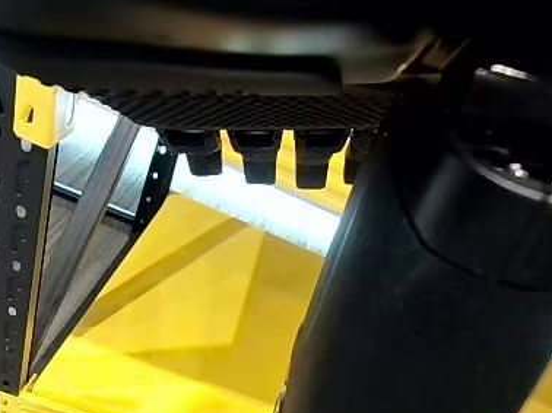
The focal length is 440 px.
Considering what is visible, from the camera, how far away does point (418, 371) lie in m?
0.061

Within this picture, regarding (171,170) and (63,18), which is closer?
(63,18)

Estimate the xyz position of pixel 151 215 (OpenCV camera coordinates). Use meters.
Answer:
(-0.249, 0.019, 0.897)

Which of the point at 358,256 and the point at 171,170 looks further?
the point at 171,170

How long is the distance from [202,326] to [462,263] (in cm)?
59.4

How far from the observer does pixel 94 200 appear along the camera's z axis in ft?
1.831

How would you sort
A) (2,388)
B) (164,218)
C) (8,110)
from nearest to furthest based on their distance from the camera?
1. (8,110)
2. (2,388)
3. (164,218)

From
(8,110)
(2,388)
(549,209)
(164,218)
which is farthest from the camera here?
(164,218)

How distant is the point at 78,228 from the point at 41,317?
0.115 m

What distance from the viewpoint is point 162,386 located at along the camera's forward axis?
0.522 m

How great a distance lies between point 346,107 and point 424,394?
0.149ft

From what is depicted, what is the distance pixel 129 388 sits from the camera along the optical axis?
0.506 metres

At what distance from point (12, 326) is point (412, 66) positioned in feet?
1.534

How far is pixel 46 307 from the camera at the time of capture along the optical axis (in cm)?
47.4

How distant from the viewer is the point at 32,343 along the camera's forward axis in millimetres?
442

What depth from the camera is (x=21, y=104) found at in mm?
320

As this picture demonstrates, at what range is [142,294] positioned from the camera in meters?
0.624

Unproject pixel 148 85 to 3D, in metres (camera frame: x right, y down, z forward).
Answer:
(-0.018, -0.017, 0.063)

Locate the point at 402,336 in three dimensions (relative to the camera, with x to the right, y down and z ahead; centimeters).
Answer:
(1.7, 1.8, 6.0)

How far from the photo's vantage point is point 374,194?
0.059m

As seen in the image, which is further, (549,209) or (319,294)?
(319,294)

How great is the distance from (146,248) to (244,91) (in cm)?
67.6

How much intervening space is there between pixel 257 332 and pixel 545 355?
1.970 ft
